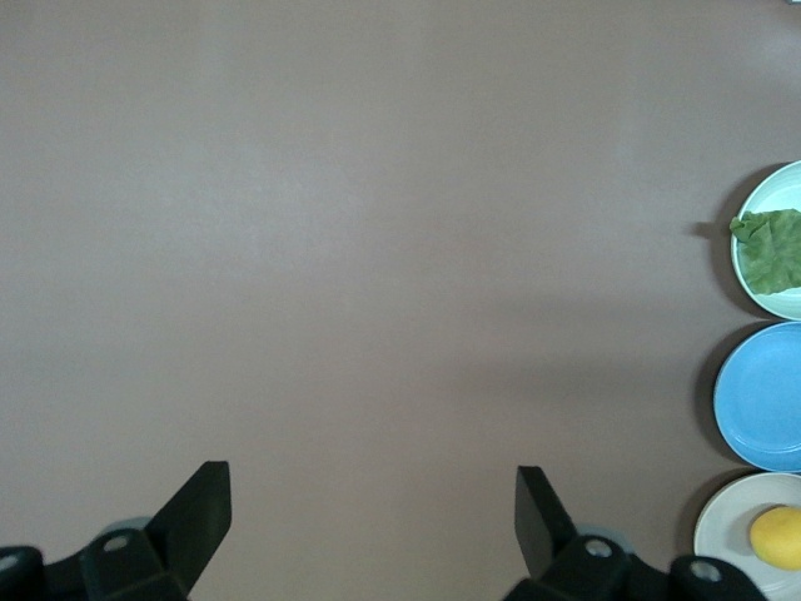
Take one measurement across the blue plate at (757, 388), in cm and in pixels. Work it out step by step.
Actual size ≈ 17.3 cm
Edge pixels: (757, 333), (757, 466)
Apparent size = 466 - 333 = 133 px
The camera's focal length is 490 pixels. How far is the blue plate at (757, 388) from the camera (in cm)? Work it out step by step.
Depth = focal length · actual size / apparent size = 490 · 17.3 / 133 = 63.7 cm
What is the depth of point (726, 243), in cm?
61.1
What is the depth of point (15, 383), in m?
0.641
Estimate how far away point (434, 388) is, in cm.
63.5
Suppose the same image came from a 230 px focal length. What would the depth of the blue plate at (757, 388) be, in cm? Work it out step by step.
Depth = focal length · actual size / apparent size = 230 · 17.3 / 133 = 29.9 cm
